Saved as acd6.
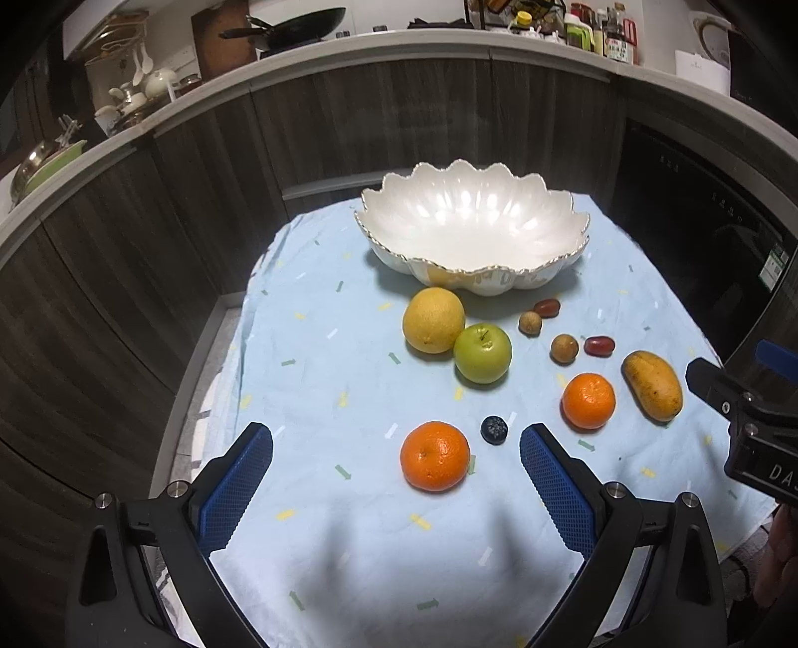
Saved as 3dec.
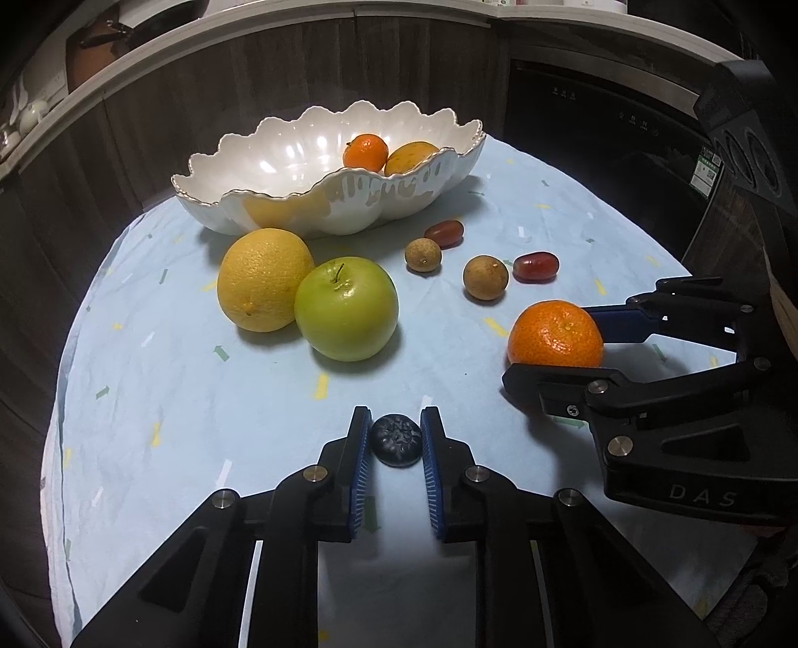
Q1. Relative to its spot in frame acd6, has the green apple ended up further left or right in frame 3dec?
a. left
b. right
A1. a

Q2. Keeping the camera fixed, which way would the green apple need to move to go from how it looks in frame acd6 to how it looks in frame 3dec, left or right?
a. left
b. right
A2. a

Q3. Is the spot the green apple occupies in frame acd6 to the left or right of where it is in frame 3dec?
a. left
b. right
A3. b

